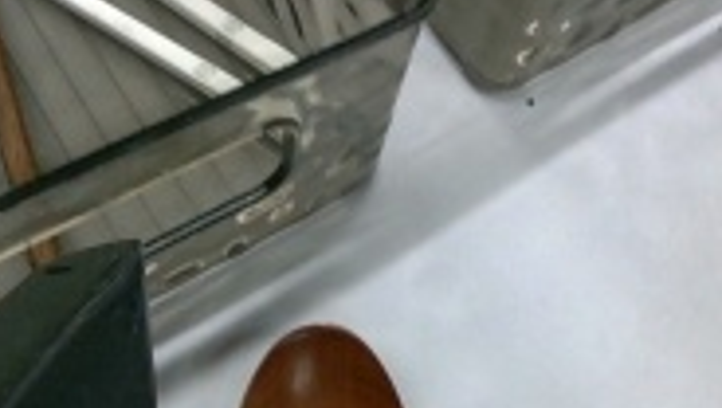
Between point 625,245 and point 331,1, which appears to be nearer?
point 331,1

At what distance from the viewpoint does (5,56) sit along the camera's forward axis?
233mm

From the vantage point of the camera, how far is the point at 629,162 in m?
0.243

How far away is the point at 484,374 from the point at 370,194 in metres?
0.057

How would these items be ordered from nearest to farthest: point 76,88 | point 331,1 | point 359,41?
point 359,41 < point 331,1 < point 76,88

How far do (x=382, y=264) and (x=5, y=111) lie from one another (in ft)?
0.334

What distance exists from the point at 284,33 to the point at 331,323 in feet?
0.282

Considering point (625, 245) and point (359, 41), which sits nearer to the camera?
point (359, 41)

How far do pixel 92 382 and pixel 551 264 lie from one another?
0.163 meters

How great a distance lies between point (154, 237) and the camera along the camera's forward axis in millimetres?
186

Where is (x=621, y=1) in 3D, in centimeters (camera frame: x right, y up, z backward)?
(7.3, 5.6, -23.6)

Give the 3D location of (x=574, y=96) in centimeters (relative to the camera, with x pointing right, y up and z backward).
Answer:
(6.4, 3.2, -25.1)

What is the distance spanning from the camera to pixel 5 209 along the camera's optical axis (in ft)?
0.449

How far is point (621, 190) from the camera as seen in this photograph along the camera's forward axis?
0.239 m

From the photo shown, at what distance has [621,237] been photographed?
0.764 feet

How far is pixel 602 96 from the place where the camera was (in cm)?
25.2

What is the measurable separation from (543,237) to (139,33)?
0.122 m

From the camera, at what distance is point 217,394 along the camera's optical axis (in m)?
0.203

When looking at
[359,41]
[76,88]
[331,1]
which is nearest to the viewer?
[359,41]

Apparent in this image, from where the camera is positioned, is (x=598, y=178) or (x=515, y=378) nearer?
(x=515, y=378)

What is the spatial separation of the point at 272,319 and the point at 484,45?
0.304ft

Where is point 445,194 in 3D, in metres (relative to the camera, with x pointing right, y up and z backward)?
(0.023, 0.002, -0.233)

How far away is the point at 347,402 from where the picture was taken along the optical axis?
18.8 cm
